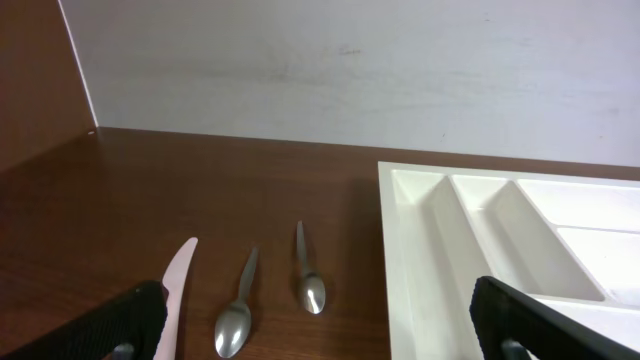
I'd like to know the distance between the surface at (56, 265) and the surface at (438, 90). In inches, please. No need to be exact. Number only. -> 23
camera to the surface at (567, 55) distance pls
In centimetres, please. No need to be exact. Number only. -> 51
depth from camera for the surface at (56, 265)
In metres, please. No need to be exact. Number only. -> 0.34
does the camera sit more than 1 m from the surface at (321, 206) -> Nope.
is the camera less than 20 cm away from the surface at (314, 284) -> Nope.
